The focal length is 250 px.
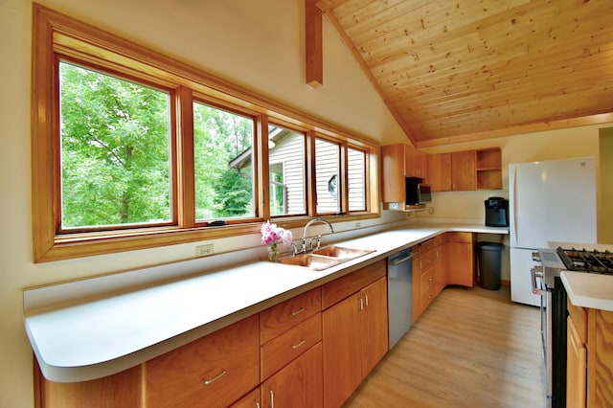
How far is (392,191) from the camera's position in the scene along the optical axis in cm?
354

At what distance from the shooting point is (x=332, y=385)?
150 centimetres

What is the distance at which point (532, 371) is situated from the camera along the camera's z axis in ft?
6.57

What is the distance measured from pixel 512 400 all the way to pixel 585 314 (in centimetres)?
120

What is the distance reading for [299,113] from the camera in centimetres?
233

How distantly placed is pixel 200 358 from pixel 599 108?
16.8 feet

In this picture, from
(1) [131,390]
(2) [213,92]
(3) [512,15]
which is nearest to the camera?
(1) [131,390]

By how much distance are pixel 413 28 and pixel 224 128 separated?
2450mm

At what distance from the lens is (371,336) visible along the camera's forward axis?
1.89m

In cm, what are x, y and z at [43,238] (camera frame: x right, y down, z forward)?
(-108, 14, 104)

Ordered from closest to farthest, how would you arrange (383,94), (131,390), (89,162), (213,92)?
1. (131,390)
2. (89,162)
3. (213,92)
4. (383,94)

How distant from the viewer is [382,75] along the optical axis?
3500mm

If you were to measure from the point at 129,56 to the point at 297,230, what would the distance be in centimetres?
164

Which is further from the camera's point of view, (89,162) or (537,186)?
(537,186)

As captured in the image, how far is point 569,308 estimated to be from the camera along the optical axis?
1247 millimetres

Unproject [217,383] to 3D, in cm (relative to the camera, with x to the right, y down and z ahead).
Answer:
(-32, 65, 92)

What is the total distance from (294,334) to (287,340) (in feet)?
0.17

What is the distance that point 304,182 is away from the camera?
2633 mm

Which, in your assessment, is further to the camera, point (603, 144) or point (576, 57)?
point (603, 144)

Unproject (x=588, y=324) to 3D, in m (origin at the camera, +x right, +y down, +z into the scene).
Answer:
(1.09, 0.46, 0.98)

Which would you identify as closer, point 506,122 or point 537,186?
point 537,186

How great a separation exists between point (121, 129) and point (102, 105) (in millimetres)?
134

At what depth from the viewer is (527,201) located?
310cm
